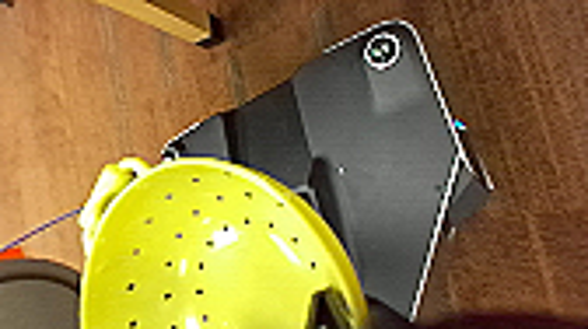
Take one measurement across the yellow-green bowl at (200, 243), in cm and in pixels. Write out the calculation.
True size ≈ 11.8 cm
Edges: (85, 243), (337, 243)
Size in the image = 337 - 85 = 252 px
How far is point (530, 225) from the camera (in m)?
0.641
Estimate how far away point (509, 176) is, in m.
0.654
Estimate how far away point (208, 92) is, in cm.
106.6
